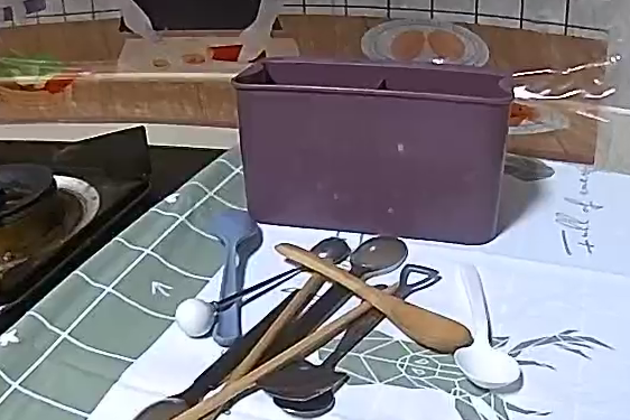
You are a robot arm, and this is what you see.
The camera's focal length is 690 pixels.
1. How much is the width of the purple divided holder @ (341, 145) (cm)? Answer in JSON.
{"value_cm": 18.0}
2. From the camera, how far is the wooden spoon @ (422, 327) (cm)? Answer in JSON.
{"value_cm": 38.3}
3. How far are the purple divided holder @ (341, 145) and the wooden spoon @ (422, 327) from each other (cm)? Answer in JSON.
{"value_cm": 14.5}
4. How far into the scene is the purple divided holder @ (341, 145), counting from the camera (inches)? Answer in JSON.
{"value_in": 17.9}
